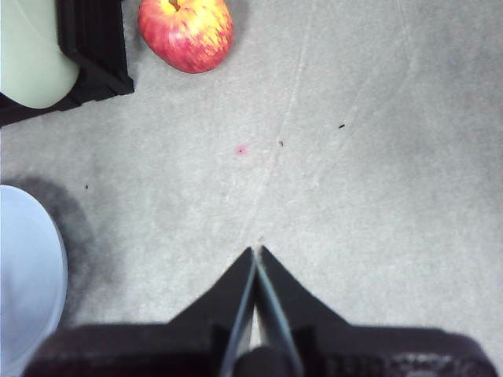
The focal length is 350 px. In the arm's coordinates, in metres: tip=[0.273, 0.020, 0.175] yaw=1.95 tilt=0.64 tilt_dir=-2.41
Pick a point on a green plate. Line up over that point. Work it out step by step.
Green plate: at (28, 54)
Where the gripper would land: (305, 262)
Error right in the image ≈ -0.176 m
Error up in the image ≈ 0.138 m
Image right, in the arm's axes = (cos(yaw), sin(yaw)) = (cos(1.95), sin(1.95)) = (-0.370, 0.929)
Image up, in the arm's axes = (-sin(yaw), cos(yaw)) = (-0.929, -0.370)
Move = error right × image right + error up × image up = -0.176 × (-0.370, 0.929) + 0.138 × (-0.929, -0.370) = (-0.063, -0.215) m
Goal = tip + move = (0.273, 0.020) + (-0.063, -0.215) = (0.210, -0.195) m
Length of the move = √((-0.063)² + (-0.215)²) = 0.224 m
Lined up to begin with (within 0.02 m)? 0.224 ≥ 0.02, so no
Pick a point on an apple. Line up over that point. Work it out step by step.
Apple: at (185, 31)
Where the gripper would land: (305, 262)
Error right in the image ≈ -0.082 m
Error up in the image ≈ 0.174 m
Image right, in the arm's axes = (cos(yaw), sin(yaw)) = (cos(1.95), sin(1.95)) = (-0.370, 0.929)
Image up, in the arm's axes = (-sin(yaw), cos(yaw)) = (-0.929, -0.370)
Move = error right × image right + error up × image up = -0.082 × (-0.370, 0.929) + 0.174 × (-0.929, -0.370) = (-0.131, -0.141) m
Goal = tip + move = (0.273, 0.020) + (-0.131, -0.141) = (0.142, -0.121) m
Length of the move = √((-0.131)² + (-0.141)²) = 0.192 m
Lined up to begin with (within 0.02 m)? 0.192 ≥ 0.02, so no
